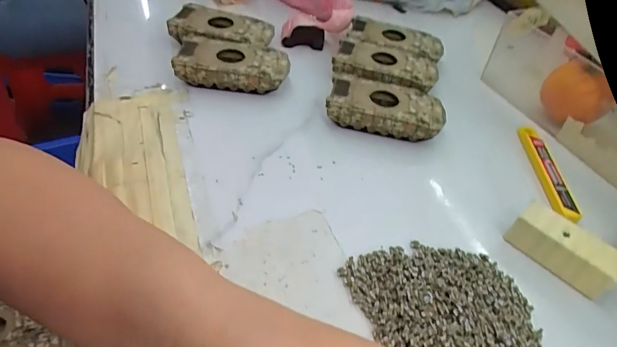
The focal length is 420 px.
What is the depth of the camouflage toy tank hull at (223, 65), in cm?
38.1
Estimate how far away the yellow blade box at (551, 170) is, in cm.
34.0
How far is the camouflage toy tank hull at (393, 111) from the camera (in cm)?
36.2
